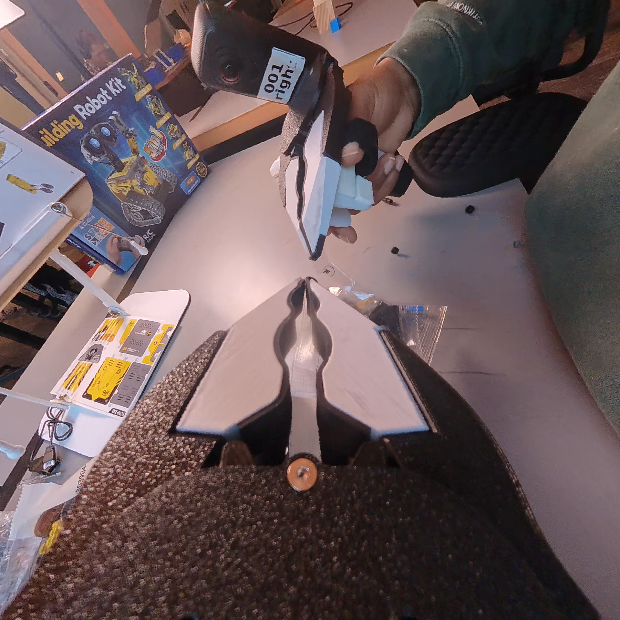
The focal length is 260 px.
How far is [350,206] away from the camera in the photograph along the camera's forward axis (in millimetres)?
200

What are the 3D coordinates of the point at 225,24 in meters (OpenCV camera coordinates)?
(-0.056, -0.189, 0.172)

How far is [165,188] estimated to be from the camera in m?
0.545

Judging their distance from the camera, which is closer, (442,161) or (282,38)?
(282,38)

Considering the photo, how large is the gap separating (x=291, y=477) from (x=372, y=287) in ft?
0.767

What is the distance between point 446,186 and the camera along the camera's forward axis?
287 millimetres

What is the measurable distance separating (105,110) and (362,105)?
0.480 meters

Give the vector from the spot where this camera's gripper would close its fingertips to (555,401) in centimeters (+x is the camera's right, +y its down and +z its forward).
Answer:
(15.7, 7.3, 1.3)

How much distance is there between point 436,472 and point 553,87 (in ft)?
6.505

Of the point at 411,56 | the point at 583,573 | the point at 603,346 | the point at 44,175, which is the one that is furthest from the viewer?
the point at 44,175

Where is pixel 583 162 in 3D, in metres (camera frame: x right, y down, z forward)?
(0.177, -0.095, 0.168)

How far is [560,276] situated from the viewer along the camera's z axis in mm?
183

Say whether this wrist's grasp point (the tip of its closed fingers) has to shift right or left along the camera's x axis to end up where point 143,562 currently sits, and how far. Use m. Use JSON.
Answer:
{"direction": "left", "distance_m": 0.026}

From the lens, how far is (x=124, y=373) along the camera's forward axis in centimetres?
33.3

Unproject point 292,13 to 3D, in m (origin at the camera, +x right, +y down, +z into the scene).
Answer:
(-0.075, -1.267, 1.110)

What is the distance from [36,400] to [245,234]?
1.084ft

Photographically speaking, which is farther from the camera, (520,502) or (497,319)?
(497,319)

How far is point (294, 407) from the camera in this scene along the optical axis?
23.1cm

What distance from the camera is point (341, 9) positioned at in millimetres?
776

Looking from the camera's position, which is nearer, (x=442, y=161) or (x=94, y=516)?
(x=94, y=516)

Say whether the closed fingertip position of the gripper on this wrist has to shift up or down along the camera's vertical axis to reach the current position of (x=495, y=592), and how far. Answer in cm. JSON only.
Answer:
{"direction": "down", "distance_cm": 5.6}

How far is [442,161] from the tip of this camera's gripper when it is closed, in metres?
0.264

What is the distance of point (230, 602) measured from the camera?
0.038 m

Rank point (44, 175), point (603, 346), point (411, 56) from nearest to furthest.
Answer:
point (603, 346), point (411, 56), point (44, 175)

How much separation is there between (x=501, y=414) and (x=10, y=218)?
0.449m

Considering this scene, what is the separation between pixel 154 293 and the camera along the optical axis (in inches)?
16.57

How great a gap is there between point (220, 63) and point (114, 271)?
1.533ft
